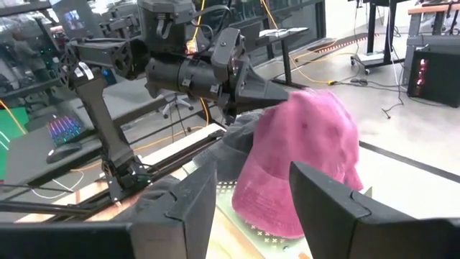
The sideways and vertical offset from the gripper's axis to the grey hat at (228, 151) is 2.2 cm to the left and 14.9 cm down.
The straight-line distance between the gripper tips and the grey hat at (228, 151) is 35.9 cm.
